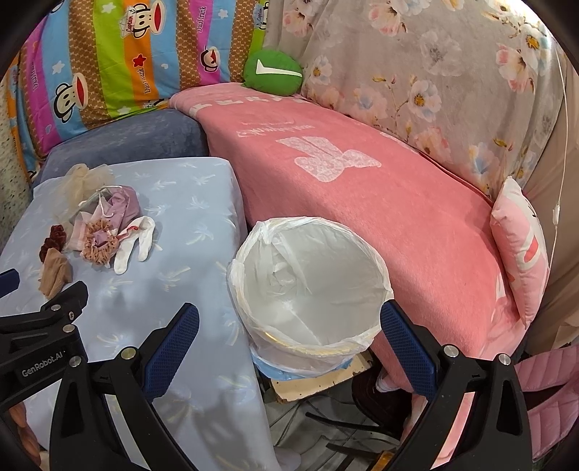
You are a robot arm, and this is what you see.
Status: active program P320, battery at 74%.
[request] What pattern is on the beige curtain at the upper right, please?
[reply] Large pale flowers
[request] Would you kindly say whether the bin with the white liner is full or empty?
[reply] The bin looks empty.
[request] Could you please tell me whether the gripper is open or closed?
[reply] The gripper is open.
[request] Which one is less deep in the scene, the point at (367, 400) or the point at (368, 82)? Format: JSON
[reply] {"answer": "point at (367, 400)"}
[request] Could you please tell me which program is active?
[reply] Program P320
